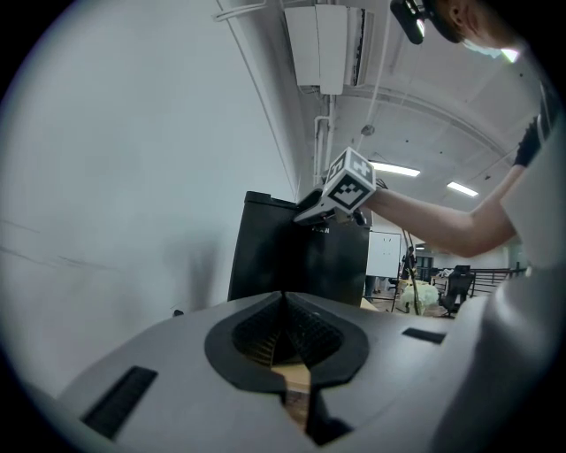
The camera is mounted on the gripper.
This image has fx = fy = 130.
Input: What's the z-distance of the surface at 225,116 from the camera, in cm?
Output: 52.8
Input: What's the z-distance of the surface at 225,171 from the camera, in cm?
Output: 63.6
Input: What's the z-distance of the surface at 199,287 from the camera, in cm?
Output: 52.1
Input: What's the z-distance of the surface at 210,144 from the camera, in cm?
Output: 49.7
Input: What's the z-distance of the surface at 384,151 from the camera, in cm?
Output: 250.3
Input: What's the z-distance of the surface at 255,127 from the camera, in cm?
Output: 83.0
